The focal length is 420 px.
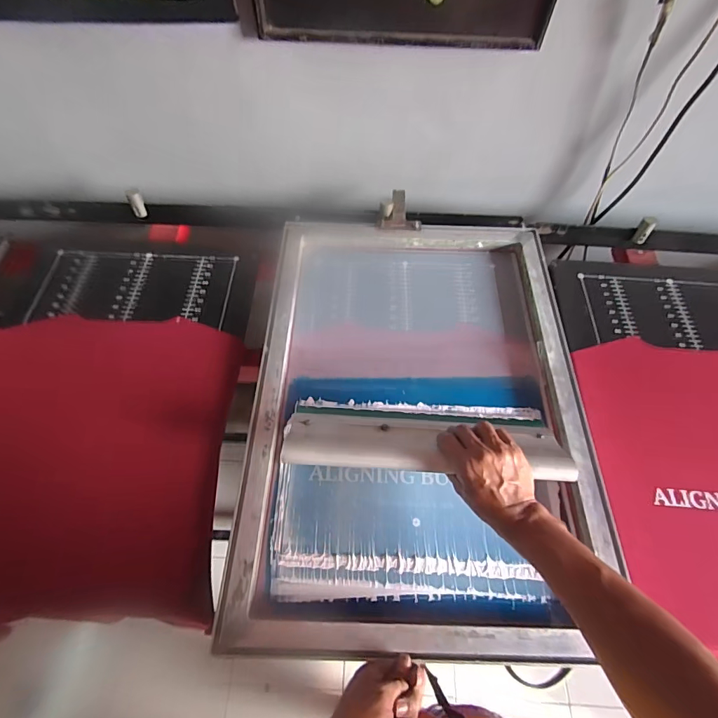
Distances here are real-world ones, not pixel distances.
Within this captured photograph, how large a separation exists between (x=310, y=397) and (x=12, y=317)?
0.52 metres

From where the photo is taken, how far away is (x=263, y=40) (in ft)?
2.06

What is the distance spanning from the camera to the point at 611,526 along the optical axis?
51.5 centimetres

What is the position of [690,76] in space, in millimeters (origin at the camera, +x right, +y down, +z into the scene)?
(472, -402, 602)

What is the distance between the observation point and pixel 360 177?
81.1cm

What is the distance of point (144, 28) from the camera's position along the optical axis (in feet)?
2.10

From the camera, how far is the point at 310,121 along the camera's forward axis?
0.73 m

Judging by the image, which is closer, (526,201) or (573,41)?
(573,41)

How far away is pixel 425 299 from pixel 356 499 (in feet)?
1.17

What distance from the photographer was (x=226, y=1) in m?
0.60

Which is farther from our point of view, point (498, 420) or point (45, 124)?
point (45, 124)

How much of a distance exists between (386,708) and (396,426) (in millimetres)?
291

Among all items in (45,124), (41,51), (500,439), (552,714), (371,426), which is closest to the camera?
(500,439)

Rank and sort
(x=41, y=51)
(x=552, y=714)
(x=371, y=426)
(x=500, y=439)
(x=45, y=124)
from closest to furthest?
1. (x=500, y=439)
2. (x=371, y=426)
3. (x=41, y=51)
4. (x=45, y=124)
5. (x=552, y=714)

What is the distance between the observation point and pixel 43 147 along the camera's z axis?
2.659 ft

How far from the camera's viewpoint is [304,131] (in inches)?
29.49

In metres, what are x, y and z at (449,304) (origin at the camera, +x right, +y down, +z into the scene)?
(0.156, -0.093, 0.726)

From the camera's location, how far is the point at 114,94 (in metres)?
0.73

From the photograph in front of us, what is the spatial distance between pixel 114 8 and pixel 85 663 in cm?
152.8

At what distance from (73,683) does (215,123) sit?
4.848 ft

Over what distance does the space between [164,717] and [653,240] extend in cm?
173.9

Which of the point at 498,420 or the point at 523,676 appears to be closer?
the point at 498,420

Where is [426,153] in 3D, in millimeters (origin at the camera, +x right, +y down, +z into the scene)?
(121, -366, 755)
